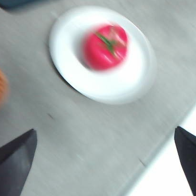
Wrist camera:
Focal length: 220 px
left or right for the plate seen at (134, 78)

Right.

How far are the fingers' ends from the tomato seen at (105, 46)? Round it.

10 inches.

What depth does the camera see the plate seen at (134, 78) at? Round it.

16 inches.

